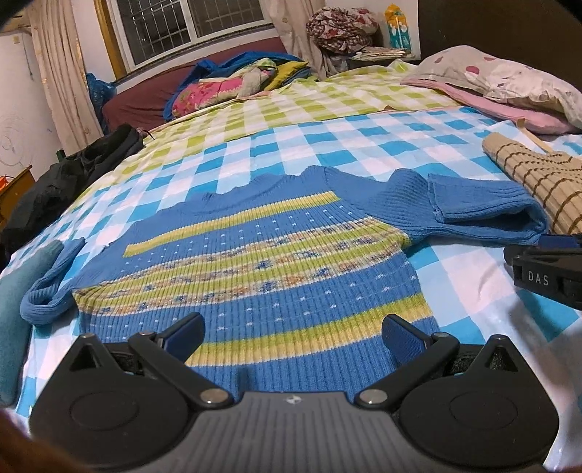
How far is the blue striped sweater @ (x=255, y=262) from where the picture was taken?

Roughly 9.1 inches.

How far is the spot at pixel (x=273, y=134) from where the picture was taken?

Roughly 20.5 inches.

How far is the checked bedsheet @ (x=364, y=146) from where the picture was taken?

Roughly 15.7 inches.

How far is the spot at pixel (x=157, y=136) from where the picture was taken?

Roughly 34.4 inches.

